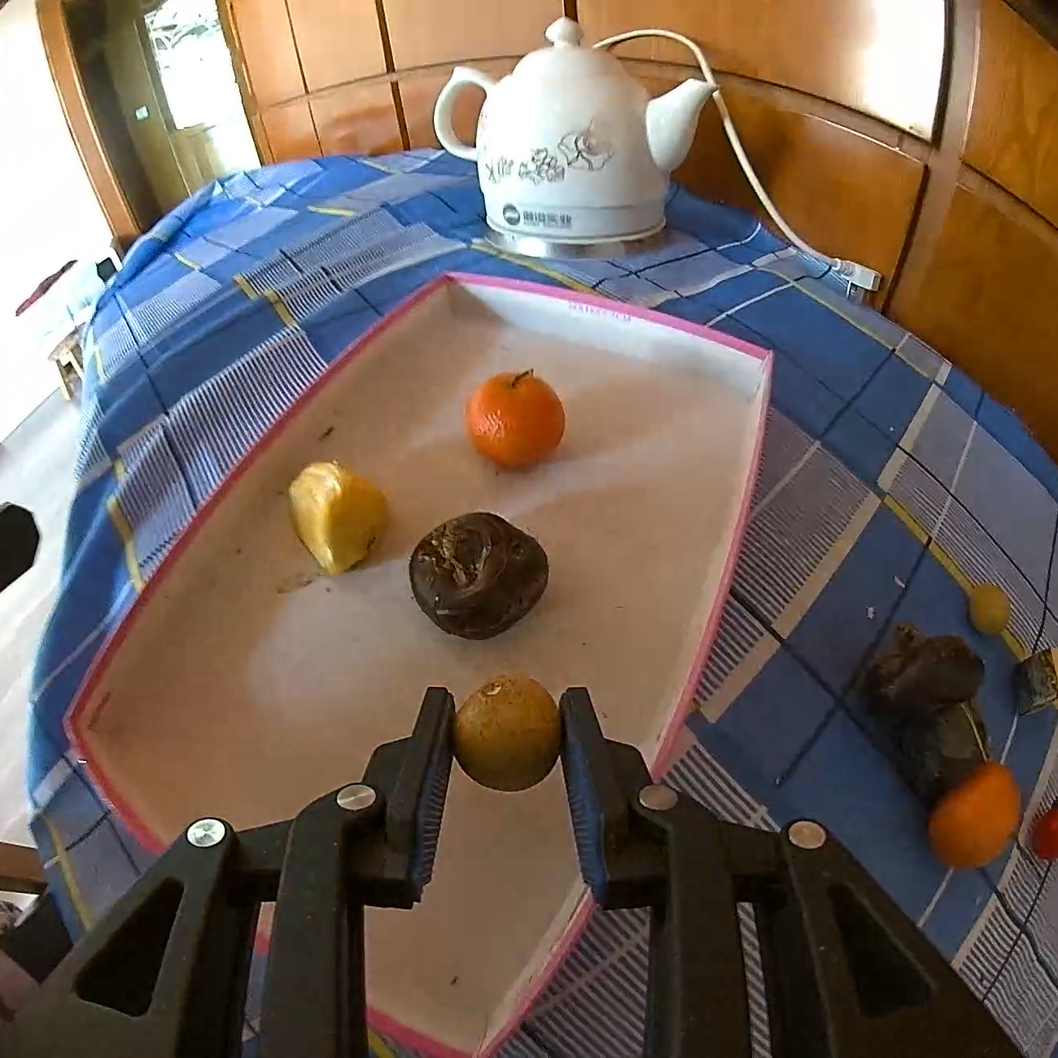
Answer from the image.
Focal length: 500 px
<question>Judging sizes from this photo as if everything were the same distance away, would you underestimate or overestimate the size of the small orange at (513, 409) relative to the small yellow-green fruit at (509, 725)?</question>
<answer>underestimate</answer>
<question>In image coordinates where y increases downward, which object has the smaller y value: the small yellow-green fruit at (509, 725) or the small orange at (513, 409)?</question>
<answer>the small orange</answer>
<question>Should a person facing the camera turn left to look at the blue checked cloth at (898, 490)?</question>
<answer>yes</answer>
